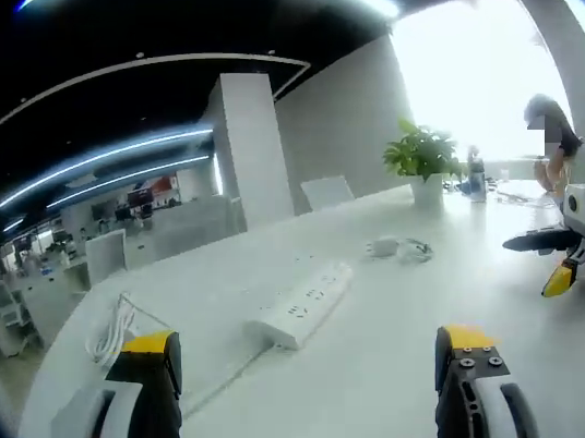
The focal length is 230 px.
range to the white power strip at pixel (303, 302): 291 mm
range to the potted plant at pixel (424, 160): 740 mm
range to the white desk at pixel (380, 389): 155 mm
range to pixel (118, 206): 3518 mm
